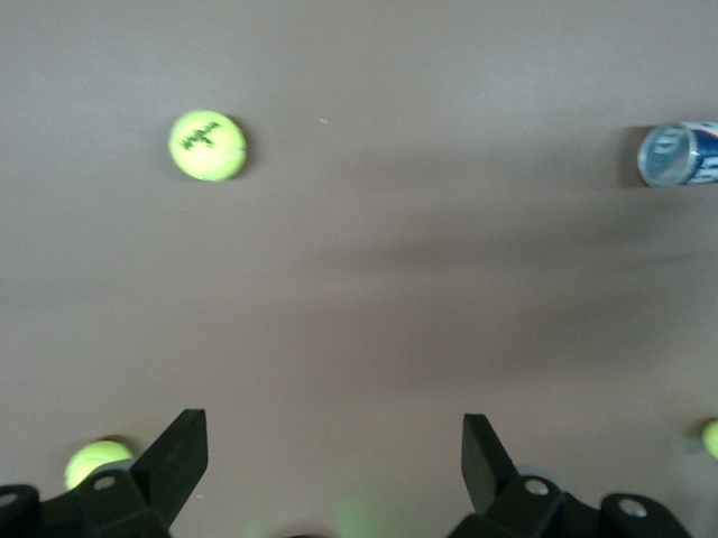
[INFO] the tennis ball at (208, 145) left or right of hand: left
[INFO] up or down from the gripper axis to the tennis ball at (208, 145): up
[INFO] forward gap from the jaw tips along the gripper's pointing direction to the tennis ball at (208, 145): 260 mm
